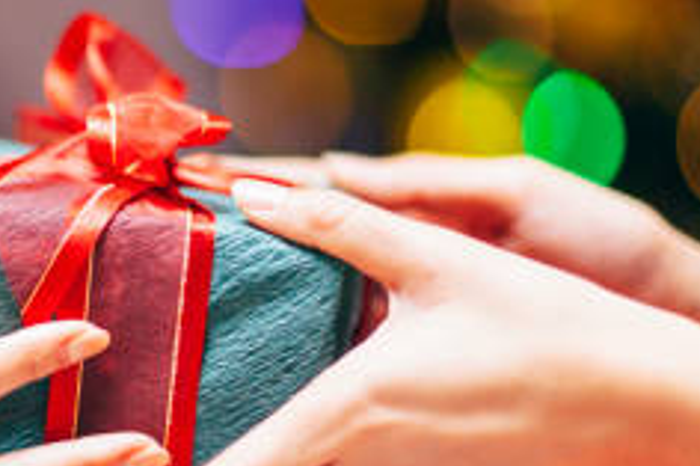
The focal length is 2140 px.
the gift box at (117, 274) camera distance: 0.485 m.
